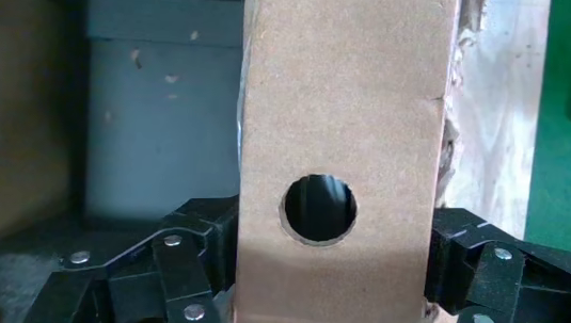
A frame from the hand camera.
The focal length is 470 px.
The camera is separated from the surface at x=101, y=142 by 0.432 m.
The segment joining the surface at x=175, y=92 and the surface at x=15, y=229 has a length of 0.181 m.
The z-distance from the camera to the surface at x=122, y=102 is 0.429 m.
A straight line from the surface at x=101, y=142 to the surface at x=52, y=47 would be 0.099 m long.
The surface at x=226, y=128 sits 0.434 m from the camera.
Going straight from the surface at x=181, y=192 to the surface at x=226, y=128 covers 0.074 m.
